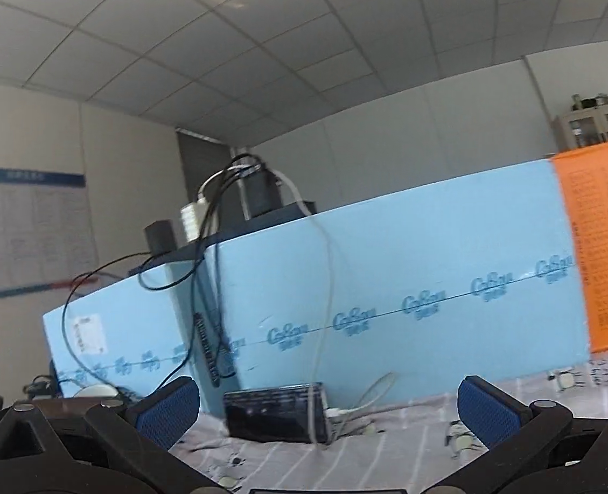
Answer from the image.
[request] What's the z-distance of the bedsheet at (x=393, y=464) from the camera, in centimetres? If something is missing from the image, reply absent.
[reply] Approximately 32.8 cm.
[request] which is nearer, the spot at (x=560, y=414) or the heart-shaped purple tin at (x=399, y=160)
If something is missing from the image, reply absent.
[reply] absent
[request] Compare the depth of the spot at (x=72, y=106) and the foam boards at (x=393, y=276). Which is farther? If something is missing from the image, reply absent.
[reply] The spot at (x=72, y=106).
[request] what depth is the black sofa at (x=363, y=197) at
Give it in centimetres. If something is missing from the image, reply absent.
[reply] absent
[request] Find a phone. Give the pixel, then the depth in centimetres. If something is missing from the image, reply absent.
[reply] (x=275, y=418), 46.1 cm
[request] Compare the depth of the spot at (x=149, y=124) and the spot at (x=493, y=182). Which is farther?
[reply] The spot at (x=149, y=124).
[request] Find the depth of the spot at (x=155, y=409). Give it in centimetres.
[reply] Approximately 9.6 cm.
